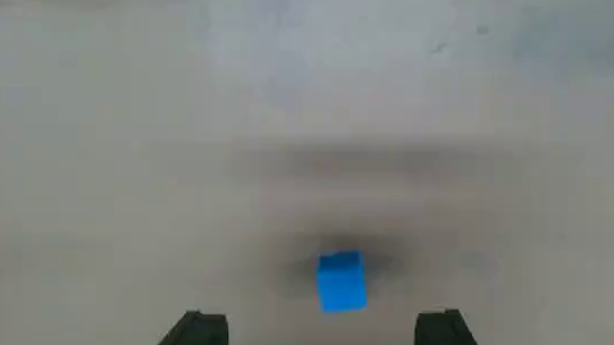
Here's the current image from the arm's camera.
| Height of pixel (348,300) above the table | 1.5 inches. |
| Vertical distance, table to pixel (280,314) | 0.0 inches. |
